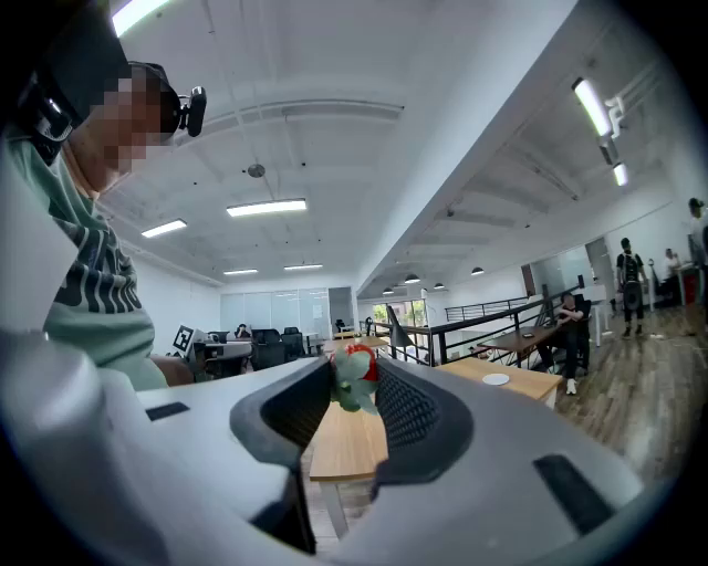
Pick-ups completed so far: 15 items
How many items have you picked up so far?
I have picked up 15 items so far.

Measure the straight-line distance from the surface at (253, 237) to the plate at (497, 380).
5.54 m

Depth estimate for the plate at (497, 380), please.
0.66 m

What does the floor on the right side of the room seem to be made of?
It seems to be made of wood or wood-look planks.

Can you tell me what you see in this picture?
I see a small green and red object between two dark gripper jaws, in a large white room with wooden tables, office chairs, a black railing and several people, including one in a green T-shirt close by on the left.

